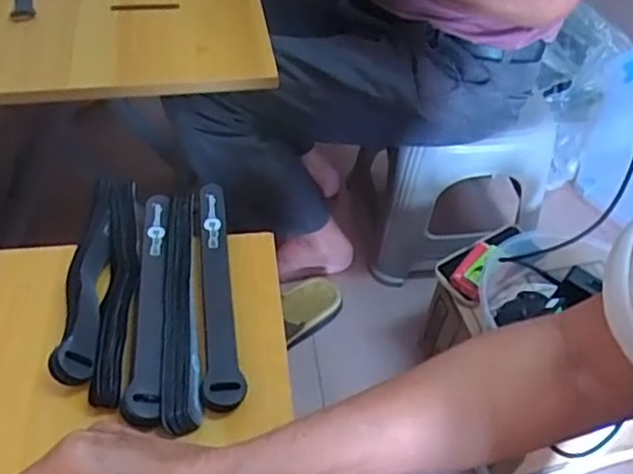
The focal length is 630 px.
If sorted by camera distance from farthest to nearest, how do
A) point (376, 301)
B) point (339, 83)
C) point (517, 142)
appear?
point (376, 301) > point (517, 142) > point (339, 83)

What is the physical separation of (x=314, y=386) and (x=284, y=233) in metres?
0.25

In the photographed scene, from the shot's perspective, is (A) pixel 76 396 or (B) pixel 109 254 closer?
(A) pixel 76 396

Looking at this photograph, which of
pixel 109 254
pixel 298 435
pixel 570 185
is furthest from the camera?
pixel 570 185

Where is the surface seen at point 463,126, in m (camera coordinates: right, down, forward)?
(0.203, -0.153, 0.864)

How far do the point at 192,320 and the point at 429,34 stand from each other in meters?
0.53

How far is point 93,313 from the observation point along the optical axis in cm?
42.7

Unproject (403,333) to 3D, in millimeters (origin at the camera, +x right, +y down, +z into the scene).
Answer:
(144, 160, 1037)

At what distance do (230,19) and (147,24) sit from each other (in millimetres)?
126

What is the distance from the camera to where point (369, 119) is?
832mm

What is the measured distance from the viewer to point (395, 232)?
1.06m

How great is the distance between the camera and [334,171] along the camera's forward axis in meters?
1.23

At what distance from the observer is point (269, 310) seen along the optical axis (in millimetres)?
466

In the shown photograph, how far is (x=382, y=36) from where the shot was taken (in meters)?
0.84

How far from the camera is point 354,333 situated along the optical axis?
3.372 feet

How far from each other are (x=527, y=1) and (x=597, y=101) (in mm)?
730

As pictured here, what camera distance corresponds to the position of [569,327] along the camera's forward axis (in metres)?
0.34

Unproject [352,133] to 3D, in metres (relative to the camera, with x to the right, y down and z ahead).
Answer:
(0.050, -0.145, 0.879)

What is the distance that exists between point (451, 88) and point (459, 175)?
197mm

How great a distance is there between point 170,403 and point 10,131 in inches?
44.55

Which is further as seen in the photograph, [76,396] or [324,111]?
[324,111]

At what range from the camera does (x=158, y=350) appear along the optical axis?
0.41m

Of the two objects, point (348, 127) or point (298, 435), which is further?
point (348, 127)
